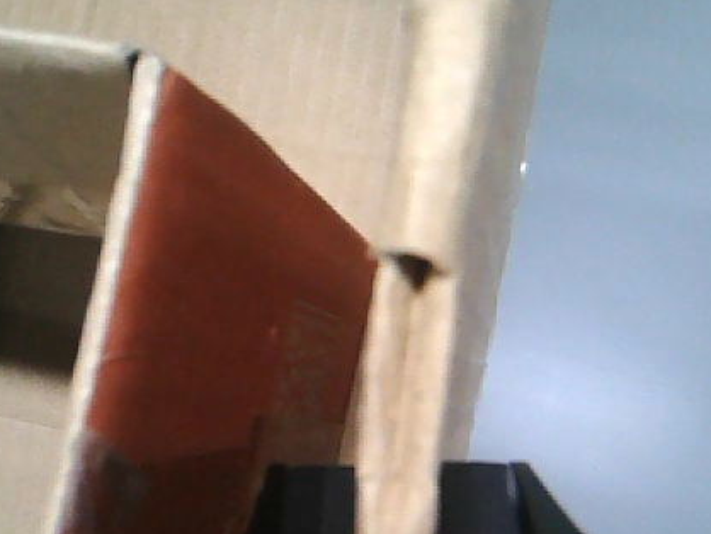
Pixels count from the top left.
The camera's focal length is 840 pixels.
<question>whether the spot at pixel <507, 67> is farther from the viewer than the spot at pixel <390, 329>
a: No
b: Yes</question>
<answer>b</answer>
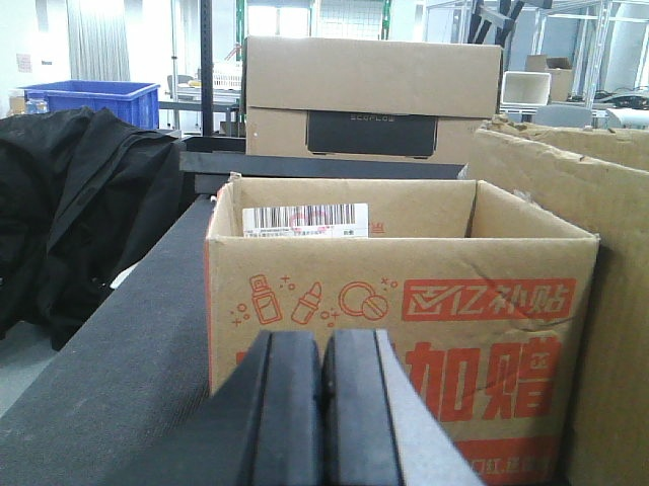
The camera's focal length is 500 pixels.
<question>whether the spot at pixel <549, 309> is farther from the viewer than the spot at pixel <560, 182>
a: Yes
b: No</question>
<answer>b</answer>
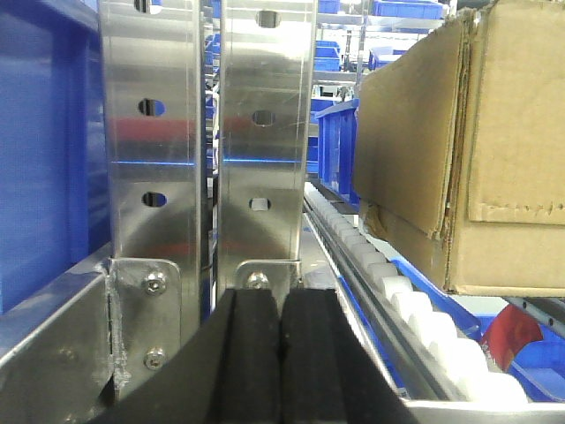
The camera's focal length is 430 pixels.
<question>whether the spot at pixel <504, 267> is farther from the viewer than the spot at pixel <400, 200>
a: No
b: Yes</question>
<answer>a</answer>
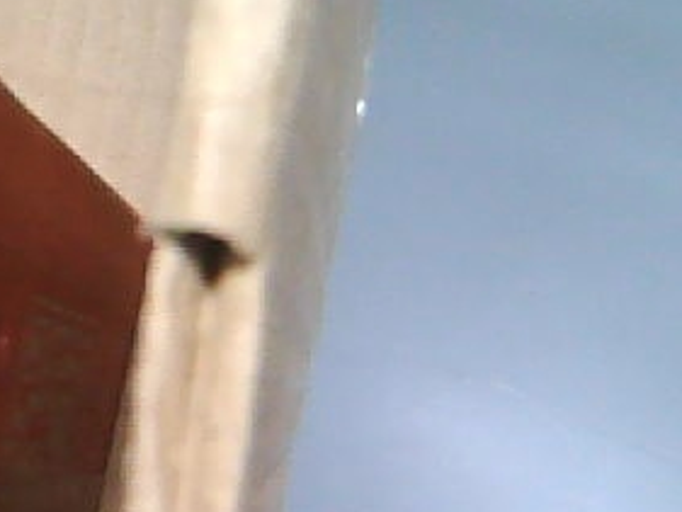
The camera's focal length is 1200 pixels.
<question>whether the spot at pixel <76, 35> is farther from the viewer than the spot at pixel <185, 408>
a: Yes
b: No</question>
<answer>a</answer>
